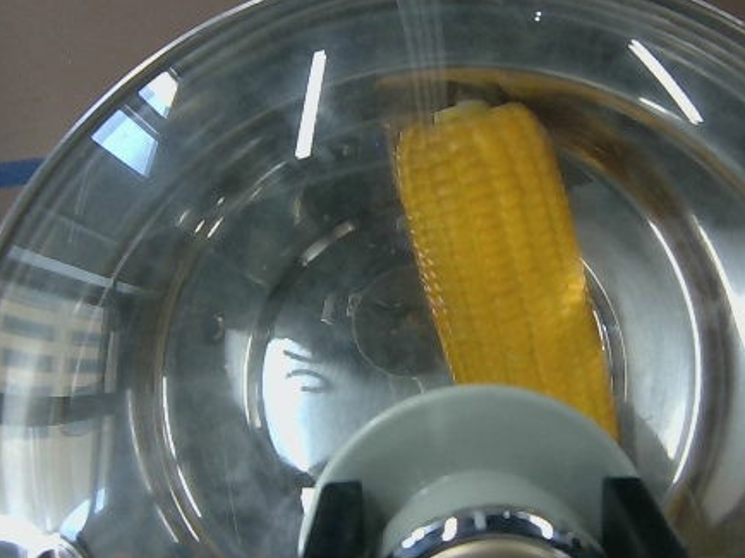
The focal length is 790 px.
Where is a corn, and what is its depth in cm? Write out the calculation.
Location: (479, 184)
Opposite edges: (426, 296), (578, 259)
Span in pixels = √((578 - 426)² + (296 - 259)²) = 156 px
Real span ≈ 4.6 cm
Distance from the camera = focal length × real span / span in pixels = 790 × 4.6 / 156 = 23.3 cm
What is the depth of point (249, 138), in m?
0.200
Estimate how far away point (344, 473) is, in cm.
14.9
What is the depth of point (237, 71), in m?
0.191
